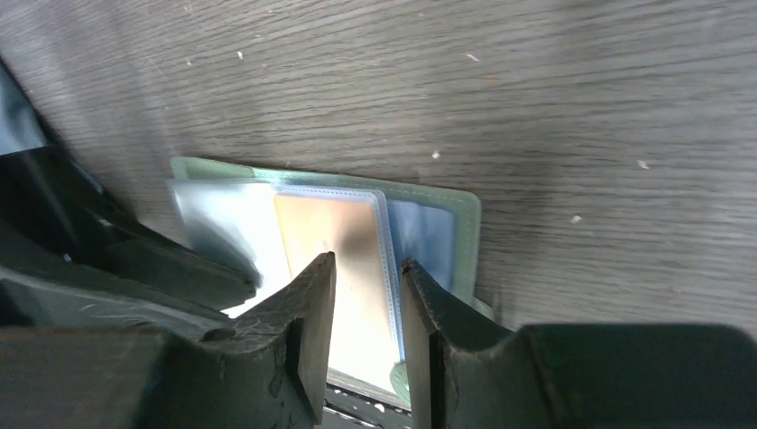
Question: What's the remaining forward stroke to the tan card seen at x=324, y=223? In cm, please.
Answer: 2 cm

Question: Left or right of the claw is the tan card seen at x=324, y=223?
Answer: left

